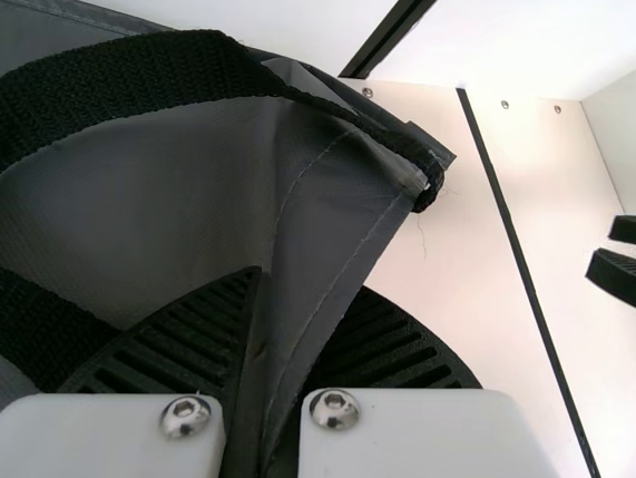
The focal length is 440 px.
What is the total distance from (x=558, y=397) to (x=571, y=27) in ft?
1.45

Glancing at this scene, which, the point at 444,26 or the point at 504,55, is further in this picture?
the point at 504,55

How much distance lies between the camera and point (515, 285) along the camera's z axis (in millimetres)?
530

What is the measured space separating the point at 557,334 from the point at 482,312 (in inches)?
5.14

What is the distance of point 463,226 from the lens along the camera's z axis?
1.697ft

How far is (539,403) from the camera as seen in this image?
0.49 metres

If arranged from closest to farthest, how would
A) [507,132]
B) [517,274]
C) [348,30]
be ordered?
[348,30]
[517,274]
[507,132]

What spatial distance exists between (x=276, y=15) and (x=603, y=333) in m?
0.58

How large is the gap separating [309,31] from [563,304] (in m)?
0.46

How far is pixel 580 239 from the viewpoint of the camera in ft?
2.07

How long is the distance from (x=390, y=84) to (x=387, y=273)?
0.24 meters

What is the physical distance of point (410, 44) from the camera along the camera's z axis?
1.550 feet

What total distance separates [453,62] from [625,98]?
36.5cm

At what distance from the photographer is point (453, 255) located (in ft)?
1.62

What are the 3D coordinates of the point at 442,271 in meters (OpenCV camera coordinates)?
(0.138, 0.036, 0.480)

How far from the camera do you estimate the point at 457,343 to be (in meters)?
0.46

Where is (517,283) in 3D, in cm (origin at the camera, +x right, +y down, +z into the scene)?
(24.6, 5.5, 53.4)

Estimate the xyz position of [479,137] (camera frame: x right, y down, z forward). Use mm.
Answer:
(218, -137, 586)

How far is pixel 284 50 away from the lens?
42.9 centimetres

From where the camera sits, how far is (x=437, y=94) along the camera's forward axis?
22.38 inches

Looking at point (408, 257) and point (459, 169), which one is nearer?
point (408, 257)

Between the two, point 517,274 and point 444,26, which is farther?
point 517,274

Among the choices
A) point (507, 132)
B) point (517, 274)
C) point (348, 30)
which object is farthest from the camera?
point (507, 132)
